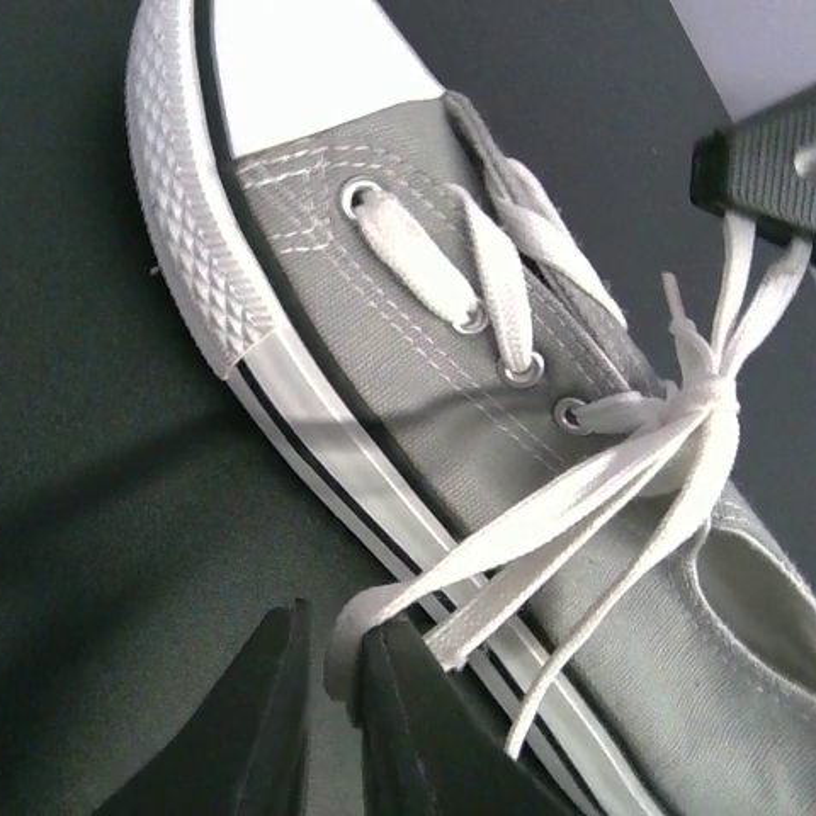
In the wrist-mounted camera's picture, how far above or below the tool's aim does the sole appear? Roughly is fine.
5 cm up

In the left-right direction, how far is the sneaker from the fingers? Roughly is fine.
1 cm to the right

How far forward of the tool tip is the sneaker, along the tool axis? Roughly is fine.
6 cm

